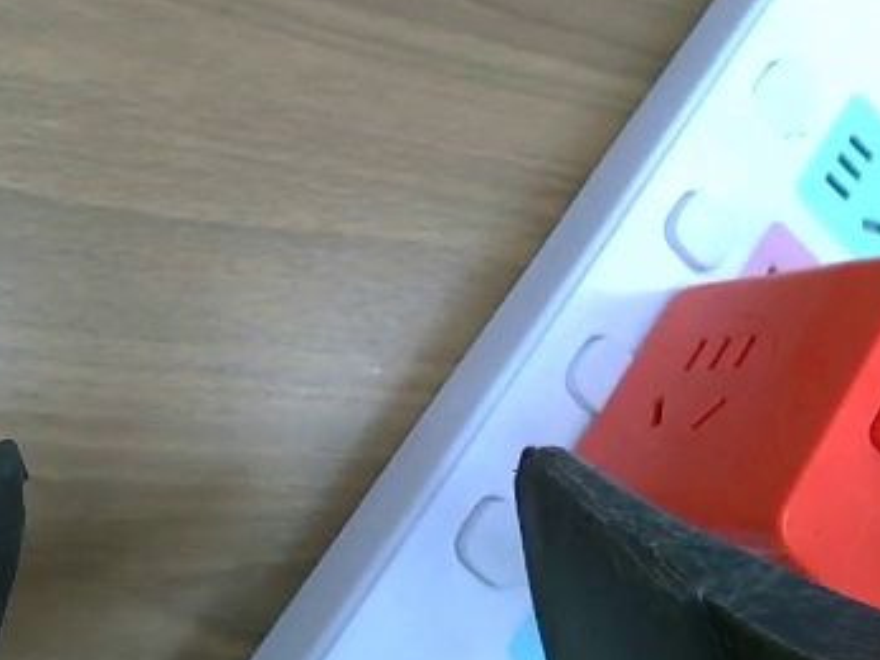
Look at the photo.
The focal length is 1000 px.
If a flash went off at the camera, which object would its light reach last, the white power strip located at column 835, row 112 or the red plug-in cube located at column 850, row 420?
The white power strip

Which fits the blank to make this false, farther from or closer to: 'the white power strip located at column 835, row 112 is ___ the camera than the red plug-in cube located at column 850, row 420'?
Closer to

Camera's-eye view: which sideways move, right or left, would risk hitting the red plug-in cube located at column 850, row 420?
Right

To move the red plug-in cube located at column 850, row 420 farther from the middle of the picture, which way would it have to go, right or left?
Right

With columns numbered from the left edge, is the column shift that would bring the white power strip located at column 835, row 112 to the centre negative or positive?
Negative

